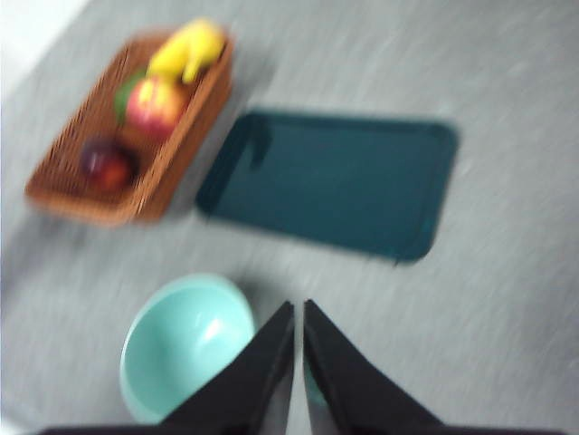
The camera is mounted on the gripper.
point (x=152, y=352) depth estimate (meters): 0.374
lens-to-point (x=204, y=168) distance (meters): 0.503
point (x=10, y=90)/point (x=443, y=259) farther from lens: point (x=10, y=90)
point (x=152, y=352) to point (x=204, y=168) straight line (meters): 0.225
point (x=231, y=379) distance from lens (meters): 0.080
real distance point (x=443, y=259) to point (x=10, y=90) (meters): 0.834
